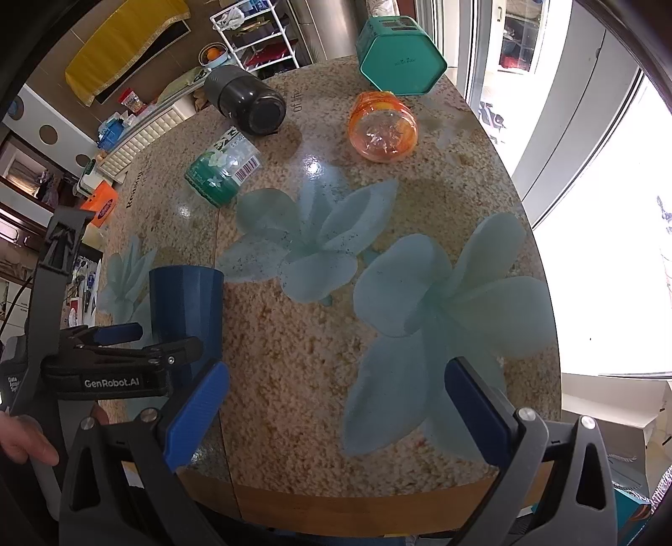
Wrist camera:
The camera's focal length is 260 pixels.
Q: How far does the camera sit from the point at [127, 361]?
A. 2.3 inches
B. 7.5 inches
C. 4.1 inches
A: C
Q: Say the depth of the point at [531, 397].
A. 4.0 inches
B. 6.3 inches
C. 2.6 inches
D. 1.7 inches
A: B
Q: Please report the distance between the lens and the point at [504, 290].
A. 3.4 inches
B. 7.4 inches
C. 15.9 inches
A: B
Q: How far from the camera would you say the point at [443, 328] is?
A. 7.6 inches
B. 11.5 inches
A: A
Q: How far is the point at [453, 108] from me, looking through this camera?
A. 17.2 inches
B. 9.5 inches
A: B
